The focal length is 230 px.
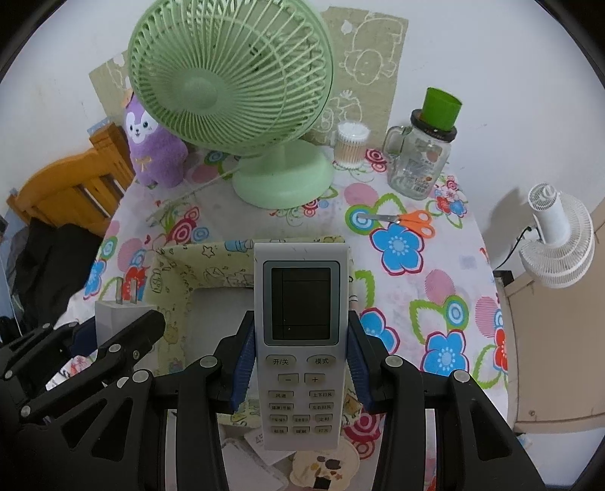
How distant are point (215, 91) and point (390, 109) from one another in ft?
1.099

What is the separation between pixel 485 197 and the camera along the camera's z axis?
502 mm

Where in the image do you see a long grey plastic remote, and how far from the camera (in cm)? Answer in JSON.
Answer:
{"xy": [301, 340], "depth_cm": 10.2}

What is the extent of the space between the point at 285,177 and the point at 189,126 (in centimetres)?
18.3

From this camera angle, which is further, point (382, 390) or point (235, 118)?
point (235, 118)

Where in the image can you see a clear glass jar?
(419, 158)

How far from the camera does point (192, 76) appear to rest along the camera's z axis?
0.130 m

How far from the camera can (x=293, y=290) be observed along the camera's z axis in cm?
10.3

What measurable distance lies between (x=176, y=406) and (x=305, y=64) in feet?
0.719

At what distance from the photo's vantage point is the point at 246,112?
169 millimetres

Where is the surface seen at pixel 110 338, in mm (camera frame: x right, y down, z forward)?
(-98, 41, 85)

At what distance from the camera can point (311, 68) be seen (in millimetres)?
138

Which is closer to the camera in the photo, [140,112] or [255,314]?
[255,314]

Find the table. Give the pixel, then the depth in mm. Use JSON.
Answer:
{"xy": [427, 271], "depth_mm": 291}

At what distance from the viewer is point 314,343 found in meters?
0.102

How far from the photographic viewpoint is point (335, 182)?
0.371 metres

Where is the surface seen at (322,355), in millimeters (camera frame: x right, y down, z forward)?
(10, 45, 102)

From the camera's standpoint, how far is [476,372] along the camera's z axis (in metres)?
0.218
